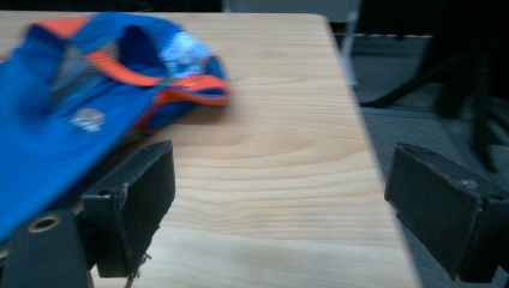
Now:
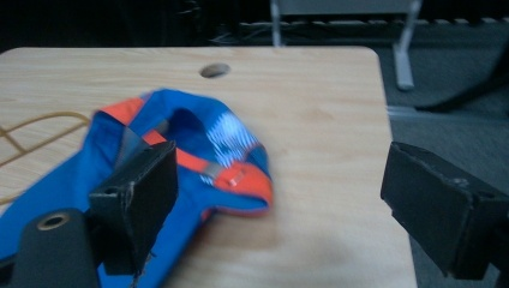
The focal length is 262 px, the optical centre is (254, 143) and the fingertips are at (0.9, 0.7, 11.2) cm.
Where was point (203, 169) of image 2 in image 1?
[154, 83]
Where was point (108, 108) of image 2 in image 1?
[44, 23]
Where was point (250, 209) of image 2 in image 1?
[208, 97]
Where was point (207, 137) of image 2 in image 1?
[159, 57]
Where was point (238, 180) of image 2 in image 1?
[193, 83]
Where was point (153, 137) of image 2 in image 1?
[99, 55]
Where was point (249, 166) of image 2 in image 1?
[205, 75]
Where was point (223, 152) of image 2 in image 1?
[177, 71]
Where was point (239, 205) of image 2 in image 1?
[196, 95]
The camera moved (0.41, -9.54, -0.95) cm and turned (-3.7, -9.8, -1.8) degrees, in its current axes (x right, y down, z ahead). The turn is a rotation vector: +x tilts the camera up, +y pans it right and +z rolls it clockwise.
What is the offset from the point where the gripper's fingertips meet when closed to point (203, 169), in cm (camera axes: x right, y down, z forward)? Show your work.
In image 1: (154, 83)
Lens distortion: small
With the camera's turn undone = (154, 83) rotated by (3.7, 9.8, 1.8) degrees = (204, 66)
Parallax in y = 66 - 169 = -103 px
Pixels from centre = 66 - 143 = -77 px
Depth = (focal length * move down - pixels from centre * move ahead) / parallax = (262 * (-9.54) - (-77) * (-0.95)) / (-103) = (-2499.48 - 73.15) / (-103) = -2572.63 / (-103) = 25.0 cm
Right of the camera = (x - centre x) * depth / focal length = (203 - 254) * 25.0 / 262 = -4.9 cm
Down from the camera = (y - centre y) * depth / focal length = (169 - 143) * 25.0 / 262 = 2.5 cm
Offset = (right, down, depth) - fingertips = (-4.9, 2.5, 25.0) - (0.9, 0.7, 11.2) = (-5.8, 1.8, 13.8) cm
Between the fingers? no
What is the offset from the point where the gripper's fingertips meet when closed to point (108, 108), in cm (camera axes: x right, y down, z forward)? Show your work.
In image 1: (44, 23)
Lens distortion: small
With the camera's turn undone = (44, 23) rotated by (3.7, 9.8, 1.8) degrees = (108, 11)
Parallax in y = 11 - 108 = -97 px
Pixels from centre = 11 - 143 = -132 px
Depth = (focal length * move down - pixels from centre * move ahead) / parallax = (262 * (-9.54) - (-132) * (-0.95)) / (-97) = (-2499.48 - 125.4) / (-97) = -2624.88 / (-97) = 27.1 cm
Right of the camera = (x - centre x) * depth / focal length = (108 - 254) * 27.1 / 262 = -15.1 cm
Down from the camera = (y - centre y) * depth / focal length = (108 - 143) * 27.1 / 262 = -3.6 cm
Offset = (right, down, depth) - fingertips = (-15.1, -3.6, 27.1) - (0.9, 0.7, 11.2) = (-16.0, -4.3, 15.9) cm
Between the fingers? no
